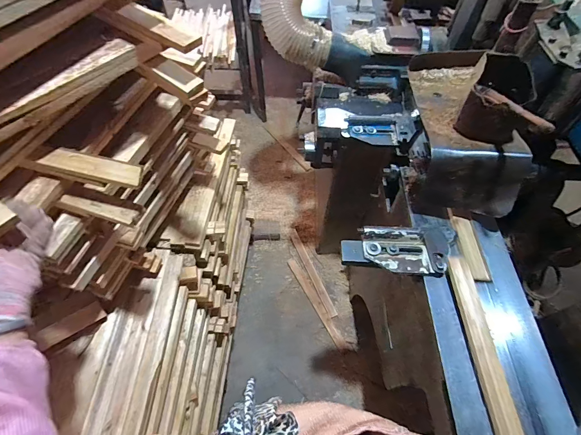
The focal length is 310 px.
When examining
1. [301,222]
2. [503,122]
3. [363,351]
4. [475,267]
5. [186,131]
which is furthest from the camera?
[301,222]

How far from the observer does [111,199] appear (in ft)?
1.744

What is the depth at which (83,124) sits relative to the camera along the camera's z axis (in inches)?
21.62

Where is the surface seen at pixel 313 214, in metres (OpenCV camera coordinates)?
(0.124, -0.016, 1.680)

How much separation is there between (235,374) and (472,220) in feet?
3.397

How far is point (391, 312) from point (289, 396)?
25.76 inches

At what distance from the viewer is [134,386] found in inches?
26.13

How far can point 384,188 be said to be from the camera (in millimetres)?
1031

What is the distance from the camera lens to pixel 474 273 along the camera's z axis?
0.678 meters

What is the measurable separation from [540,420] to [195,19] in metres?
2.196

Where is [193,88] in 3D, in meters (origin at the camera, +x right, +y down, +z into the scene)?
(-0.161, -0.214, 0.518)

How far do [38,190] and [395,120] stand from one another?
0.892 m

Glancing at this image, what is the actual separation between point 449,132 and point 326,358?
103.2 centimetres

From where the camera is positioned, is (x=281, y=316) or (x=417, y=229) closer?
(x=417, y=229)

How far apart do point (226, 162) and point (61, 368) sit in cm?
69.6

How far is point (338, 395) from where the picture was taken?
1241 millimetres

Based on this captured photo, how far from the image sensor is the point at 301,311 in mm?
1432

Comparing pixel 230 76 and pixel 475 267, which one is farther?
pixel 230 76

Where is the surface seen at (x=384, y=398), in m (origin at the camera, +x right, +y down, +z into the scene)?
(0.366, 0.705, 1.219)

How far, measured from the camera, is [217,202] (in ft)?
3.226

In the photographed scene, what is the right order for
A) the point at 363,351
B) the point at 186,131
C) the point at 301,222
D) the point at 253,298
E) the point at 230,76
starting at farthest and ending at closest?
the point at 230,76, the point at 301,222, the point at 253,298, the point at 363,351, the point at 186,131

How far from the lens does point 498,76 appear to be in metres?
0.757

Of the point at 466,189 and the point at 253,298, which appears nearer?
the point at 466,189
